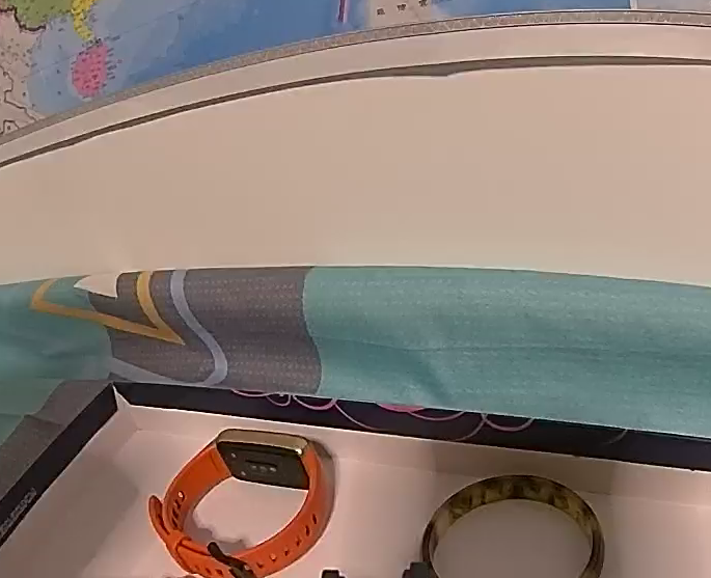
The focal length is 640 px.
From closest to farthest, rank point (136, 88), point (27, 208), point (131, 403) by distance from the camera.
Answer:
point (131, 403) → point (136, 88) → point (27, 208)

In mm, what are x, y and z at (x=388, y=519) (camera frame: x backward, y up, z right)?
(-221, -84, 12)

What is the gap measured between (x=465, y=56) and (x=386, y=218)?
88mm

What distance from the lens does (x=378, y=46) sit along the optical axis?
261 millimetres

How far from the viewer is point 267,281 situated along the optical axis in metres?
0.333

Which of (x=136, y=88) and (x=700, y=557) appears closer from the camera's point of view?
(x=700, y=557)

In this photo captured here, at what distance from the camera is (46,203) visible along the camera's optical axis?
1.341ft

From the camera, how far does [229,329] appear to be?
1.159 ft

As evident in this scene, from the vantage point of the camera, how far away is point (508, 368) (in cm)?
28.1

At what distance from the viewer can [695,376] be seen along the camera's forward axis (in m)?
0.239

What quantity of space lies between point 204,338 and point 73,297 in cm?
11.5

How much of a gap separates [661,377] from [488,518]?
102mm

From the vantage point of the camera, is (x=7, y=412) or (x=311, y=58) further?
(x=7, y=412)

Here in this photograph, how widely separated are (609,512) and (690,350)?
3.26 inches

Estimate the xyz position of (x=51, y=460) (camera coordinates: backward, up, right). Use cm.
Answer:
(-26.6, -7.4, -14.4)

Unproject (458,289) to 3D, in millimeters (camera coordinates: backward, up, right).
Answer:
(-286, 1, 46)

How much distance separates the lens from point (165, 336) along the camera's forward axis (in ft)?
1.268

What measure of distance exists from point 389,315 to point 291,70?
126mm

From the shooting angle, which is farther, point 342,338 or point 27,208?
point 27,208

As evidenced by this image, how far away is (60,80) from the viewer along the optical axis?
0.345 meters

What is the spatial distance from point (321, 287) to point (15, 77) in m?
0.254

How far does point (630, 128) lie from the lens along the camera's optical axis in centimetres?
23.1

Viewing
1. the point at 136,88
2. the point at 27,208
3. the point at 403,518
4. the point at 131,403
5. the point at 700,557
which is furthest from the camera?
the point at 27,208
